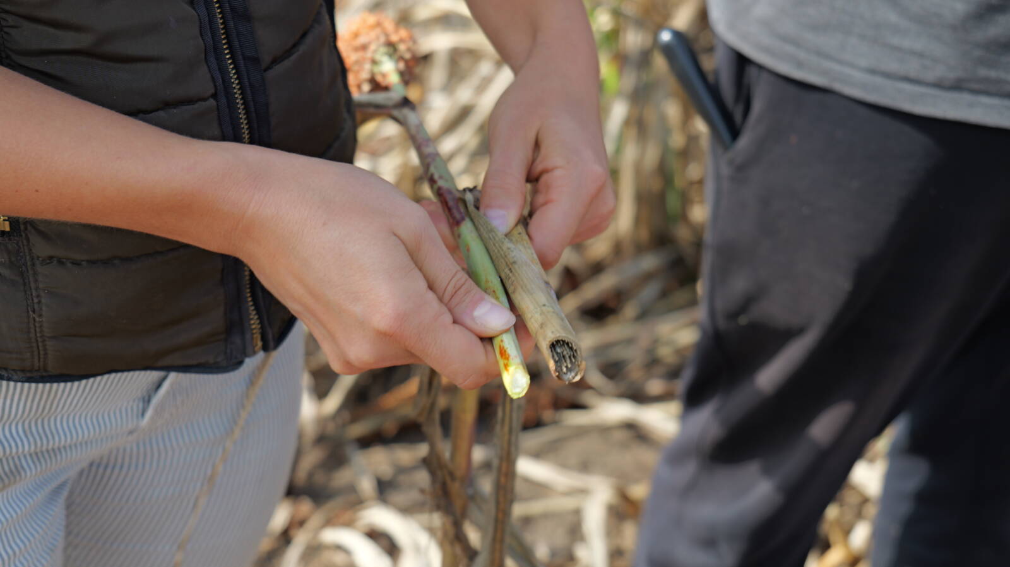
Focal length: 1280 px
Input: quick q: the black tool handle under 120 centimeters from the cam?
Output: yes
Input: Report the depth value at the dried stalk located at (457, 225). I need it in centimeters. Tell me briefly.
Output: Maybe 45.9 centimeters.
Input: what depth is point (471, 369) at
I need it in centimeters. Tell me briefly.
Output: Around 41.4 centimeters.
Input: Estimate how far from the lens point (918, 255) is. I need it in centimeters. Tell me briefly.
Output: Roughly 57.4 centimeters from the viewpoint.
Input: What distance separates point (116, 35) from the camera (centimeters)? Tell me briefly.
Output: Around 40.5 centimeters.
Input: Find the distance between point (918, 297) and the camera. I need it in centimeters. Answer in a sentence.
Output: I'd estimate 58.1 centimeters.
